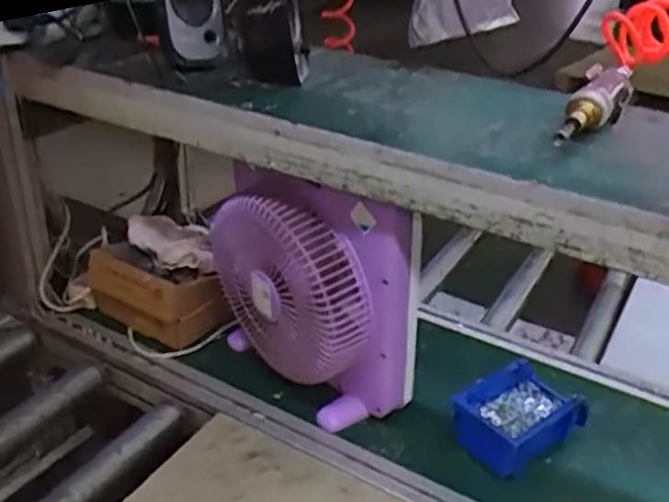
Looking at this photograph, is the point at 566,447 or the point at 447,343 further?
the point at 447,343

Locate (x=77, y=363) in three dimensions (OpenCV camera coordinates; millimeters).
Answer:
(-396, 174, 1079)

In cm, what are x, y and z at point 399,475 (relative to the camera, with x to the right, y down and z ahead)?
(7.6, 26.4, 82.2)

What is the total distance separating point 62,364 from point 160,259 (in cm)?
23.5

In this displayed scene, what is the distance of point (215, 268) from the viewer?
1025 millimetres

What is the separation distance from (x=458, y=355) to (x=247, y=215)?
14.88 inches

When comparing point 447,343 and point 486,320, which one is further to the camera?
point 486,320

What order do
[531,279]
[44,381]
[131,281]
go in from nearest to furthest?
[131,281]
[44,381]
[531,279]

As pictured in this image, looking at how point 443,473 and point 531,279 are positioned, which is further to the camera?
point 531,279

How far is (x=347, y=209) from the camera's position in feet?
2.483

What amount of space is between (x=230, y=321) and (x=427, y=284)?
41.4 centimetres

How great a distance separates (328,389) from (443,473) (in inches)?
6.83

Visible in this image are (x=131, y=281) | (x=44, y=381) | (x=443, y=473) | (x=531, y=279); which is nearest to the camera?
(x=443, y=473)

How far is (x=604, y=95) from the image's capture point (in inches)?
29.03

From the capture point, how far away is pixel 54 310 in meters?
1.061

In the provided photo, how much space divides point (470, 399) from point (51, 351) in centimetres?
64.2

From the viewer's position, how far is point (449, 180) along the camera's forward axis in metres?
0.642

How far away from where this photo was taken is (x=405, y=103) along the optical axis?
2.484 feet

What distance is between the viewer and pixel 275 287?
0.855 meters

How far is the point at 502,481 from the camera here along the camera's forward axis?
0.833 metres

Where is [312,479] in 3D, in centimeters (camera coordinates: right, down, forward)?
(-2.5, 26.8, 82.1)

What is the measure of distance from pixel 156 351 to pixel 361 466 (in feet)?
1.129

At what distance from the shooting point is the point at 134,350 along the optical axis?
1.005 meters
